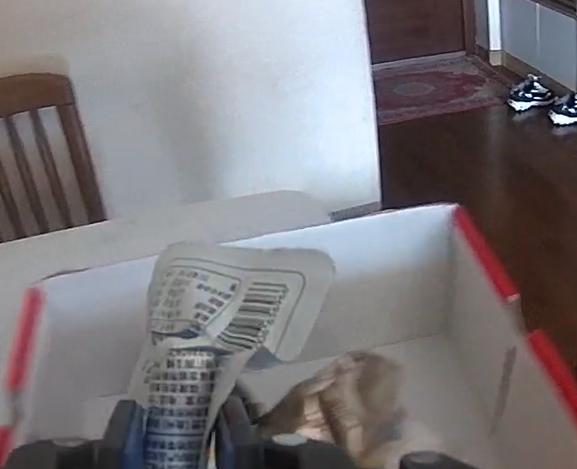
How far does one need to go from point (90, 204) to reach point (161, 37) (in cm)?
36.2

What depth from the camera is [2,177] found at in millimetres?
1171

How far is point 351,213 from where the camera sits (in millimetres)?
1469

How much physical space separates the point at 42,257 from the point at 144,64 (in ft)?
2.261

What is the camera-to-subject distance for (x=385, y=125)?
251.1 cm

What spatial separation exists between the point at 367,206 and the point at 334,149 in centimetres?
17.7

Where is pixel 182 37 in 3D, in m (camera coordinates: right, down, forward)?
(-0.197, -0.384, 1.173)

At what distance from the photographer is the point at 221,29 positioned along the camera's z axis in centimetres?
118.3

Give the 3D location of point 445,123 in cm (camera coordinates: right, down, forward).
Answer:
(64.5, -44.6, 248.3)

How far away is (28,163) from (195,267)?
3.735 feet

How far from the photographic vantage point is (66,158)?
46.89 inches

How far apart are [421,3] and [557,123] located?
0.966m

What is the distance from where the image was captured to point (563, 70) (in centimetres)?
242.9

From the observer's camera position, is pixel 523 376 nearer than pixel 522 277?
Yes

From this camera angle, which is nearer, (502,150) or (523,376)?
(523,376)

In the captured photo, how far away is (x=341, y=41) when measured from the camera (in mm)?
1251

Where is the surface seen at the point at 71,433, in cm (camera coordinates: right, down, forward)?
(-13.6, 12.7, 37.1)

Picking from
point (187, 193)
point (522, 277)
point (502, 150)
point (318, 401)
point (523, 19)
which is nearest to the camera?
point (318, 401)

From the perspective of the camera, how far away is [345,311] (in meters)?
0.419

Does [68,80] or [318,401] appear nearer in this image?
[318,401]

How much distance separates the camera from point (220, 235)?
23.17 inches

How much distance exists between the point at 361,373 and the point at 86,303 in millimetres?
179

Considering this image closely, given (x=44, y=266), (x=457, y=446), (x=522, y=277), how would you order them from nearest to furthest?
(x=457, y=446)
(x=44, y=266)
(x=522, y=277)
